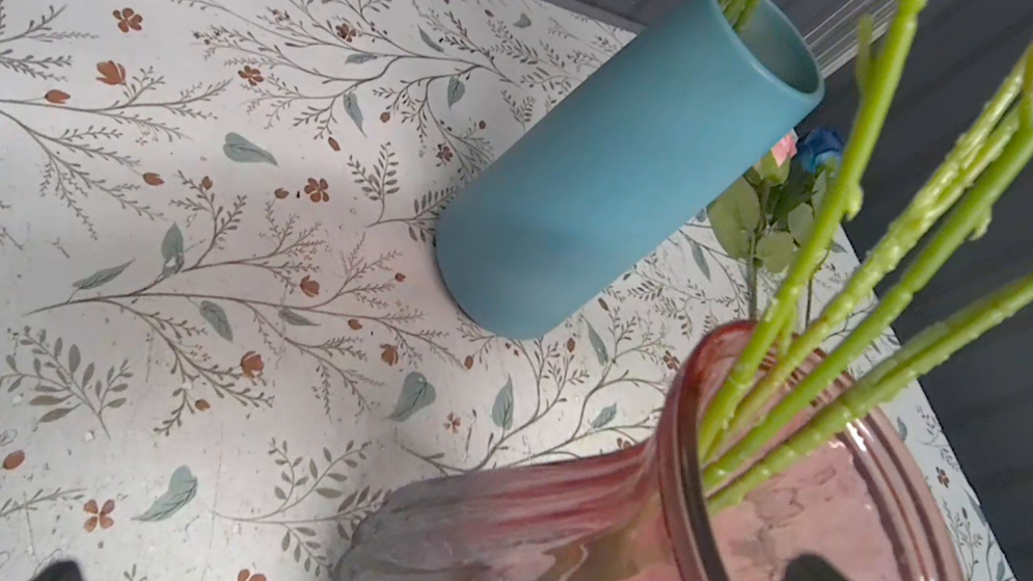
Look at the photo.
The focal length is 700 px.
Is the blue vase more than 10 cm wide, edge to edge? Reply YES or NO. NO
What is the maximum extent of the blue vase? A ruler laid along the blue vase would read about 22.1 cm.
